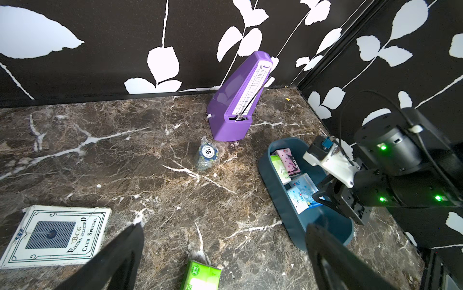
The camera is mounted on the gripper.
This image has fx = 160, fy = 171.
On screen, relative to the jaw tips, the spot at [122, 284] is lower.
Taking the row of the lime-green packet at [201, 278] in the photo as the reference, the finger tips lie above it.
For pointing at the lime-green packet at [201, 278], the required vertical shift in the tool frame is down.
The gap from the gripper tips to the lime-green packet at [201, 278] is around 209 mm.
